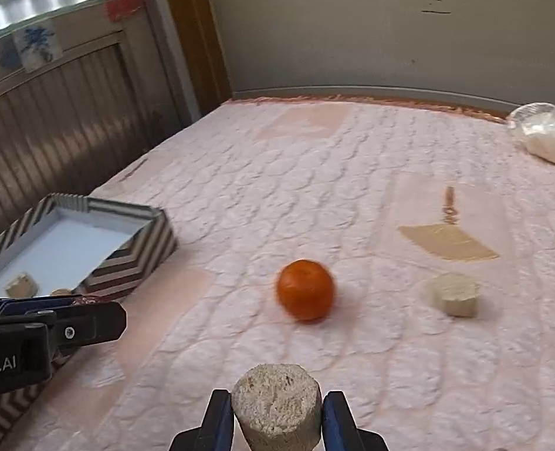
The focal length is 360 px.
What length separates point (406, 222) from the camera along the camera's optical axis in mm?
263

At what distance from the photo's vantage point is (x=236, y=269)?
9.68 inches

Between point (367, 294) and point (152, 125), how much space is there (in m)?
0.63

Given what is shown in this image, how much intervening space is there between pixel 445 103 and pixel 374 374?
50.0 cm

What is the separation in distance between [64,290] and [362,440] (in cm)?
23.0

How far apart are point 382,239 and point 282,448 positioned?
0.585ft

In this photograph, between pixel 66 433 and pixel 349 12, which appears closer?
pixel 66 433

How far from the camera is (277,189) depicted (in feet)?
1.10

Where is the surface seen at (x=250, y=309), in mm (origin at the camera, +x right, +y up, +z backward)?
(-16, -51, -213)

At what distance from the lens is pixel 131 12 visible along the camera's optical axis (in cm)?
58.9

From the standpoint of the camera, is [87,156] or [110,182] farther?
[87,156]

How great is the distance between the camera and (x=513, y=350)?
6.18 inches

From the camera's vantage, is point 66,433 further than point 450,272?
No

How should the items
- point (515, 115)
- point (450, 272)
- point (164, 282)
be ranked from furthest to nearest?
point (515, 115), point (164, 282), point (450, 272)

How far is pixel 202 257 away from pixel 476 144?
13.07 inches

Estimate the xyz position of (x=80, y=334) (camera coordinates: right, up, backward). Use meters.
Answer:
(-0.087, -0.044, -0.136)

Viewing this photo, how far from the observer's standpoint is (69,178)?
54.7cm

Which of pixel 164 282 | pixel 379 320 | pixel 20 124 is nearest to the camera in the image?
pixel 379 320

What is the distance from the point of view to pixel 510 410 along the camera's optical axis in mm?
129

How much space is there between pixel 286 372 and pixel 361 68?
68.0 centimetres

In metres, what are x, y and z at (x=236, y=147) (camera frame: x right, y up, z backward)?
(-0.050, 0.101, -0.451)

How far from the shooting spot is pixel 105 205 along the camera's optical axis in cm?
31.3

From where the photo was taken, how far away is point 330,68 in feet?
2.27
